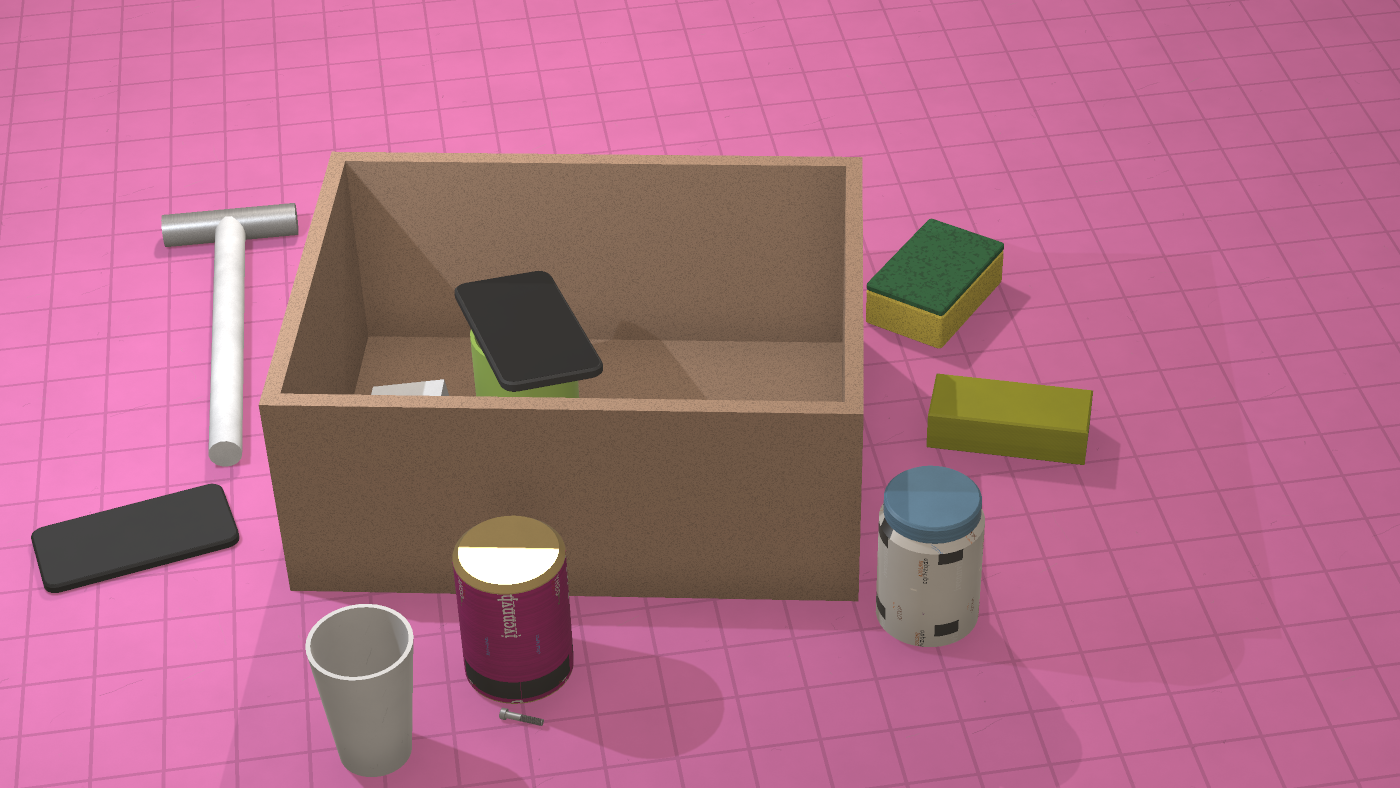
(1) From the camera, how far is the can seen at [514, 609]? Measure in cm. Round it.
Solution: 161
(2) The phone seen at [527, 331] is how far from the sponge seen at [934, 283]? Measure in cm. Round it.
Solution: 35
(3) Pick the nearer of the spot at [836, 414] and the sponge seen at [934, 283].
Solution: spot at [836, 414]
(4) Could you estimate how far the phone seen at [527, 331] is from the camera? Measure in cm. Round it.
Solution: 182
(5) Measure the straight-line distance from the can seen at [514, 609] to the block seen at [1009, 419]. Measure in cm. Round it.
Solution: 43
(6) Pick the nearer of the spot at [1345, 706] and the spot at [1107, 352].
Solution: spot at [1345, 706]
